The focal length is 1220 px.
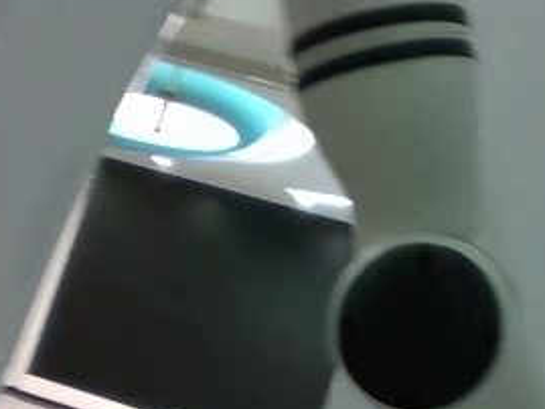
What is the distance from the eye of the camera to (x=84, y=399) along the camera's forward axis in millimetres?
4892

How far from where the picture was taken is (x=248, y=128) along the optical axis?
14.120 ft

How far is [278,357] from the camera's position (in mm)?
4621

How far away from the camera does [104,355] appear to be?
4886mm

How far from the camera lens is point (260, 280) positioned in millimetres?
4711

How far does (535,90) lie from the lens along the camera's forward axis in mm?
794

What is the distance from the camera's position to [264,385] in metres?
4.625

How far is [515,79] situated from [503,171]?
61mm

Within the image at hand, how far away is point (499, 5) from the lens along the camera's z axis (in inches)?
32.15

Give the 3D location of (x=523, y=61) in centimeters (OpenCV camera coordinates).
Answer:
(16.4, -9.4, 80.1)

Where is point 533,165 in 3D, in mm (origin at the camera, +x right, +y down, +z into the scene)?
(168, -26, 783)

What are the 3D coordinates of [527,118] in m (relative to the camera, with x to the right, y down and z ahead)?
(0.165, -0.057, 0.791)

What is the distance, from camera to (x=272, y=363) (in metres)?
4.627
